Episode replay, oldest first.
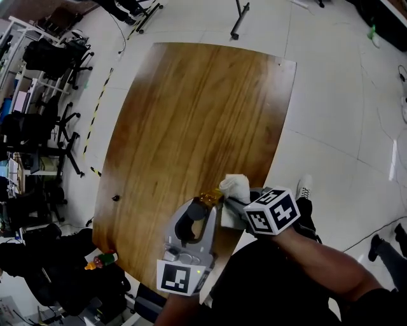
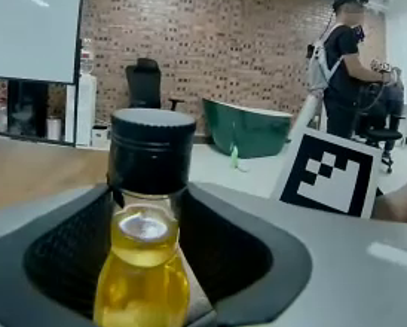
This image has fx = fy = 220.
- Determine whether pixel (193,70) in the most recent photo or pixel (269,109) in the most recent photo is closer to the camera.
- Pixel (193,70) in the most recent photo
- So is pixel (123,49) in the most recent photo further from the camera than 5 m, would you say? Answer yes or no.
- No
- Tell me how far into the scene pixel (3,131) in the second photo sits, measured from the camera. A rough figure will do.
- ~2.1 m
